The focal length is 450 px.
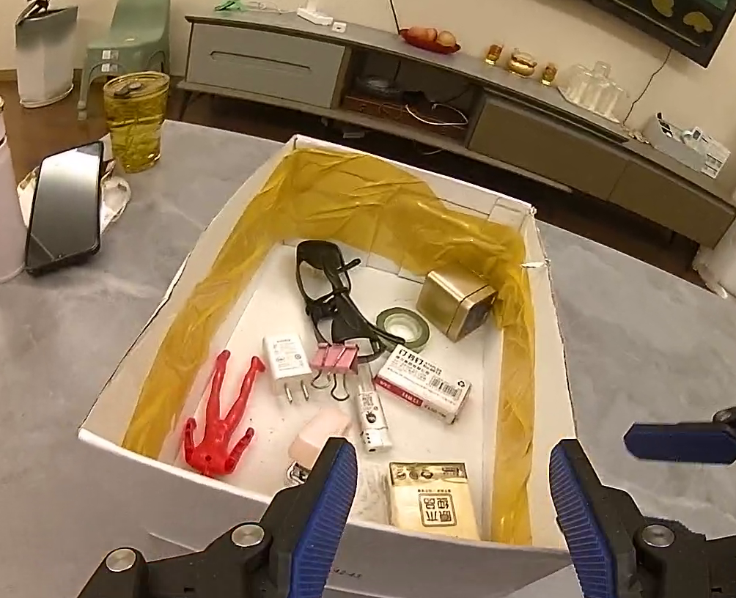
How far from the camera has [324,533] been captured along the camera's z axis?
0.09m

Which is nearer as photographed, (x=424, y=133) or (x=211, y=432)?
(x=211, y=432)

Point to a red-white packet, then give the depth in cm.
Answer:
(426, 395), 33.6 cm

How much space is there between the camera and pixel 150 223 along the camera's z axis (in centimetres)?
45.0

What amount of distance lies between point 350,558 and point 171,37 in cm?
219.9

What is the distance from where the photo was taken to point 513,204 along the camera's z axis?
0.37 metres

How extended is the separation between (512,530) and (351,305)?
8.51 inches

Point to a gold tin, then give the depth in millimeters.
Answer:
(456,303), 381 millimeters

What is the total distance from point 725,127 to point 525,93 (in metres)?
1.08

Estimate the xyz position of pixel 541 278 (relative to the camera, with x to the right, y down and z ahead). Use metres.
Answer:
(0.123, -0.016, 0.306)

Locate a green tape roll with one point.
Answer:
(400, 327)

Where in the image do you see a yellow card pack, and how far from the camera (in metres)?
[432,506], 0.258 metres

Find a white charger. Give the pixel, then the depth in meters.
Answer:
(283, 359), 0.329 meters

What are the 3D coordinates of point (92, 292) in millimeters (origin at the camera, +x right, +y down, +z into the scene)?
(-262, -10, 367)

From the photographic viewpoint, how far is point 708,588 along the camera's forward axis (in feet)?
0.15

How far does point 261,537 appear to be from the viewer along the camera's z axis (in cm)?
7.8

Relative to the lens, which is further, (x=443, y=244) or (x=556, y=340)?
(x=443, y=244)

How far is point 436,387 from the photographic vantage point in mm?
343

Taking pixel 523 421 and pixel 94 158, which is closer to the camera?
pixel 523 421

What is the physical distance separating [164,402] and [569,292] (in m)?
0.46

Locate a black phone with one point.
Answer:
[65, 204]

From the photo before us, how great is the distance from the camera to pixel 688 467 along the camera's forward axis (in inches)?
13.48

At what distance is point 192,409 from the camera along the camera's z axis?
11.55 inches
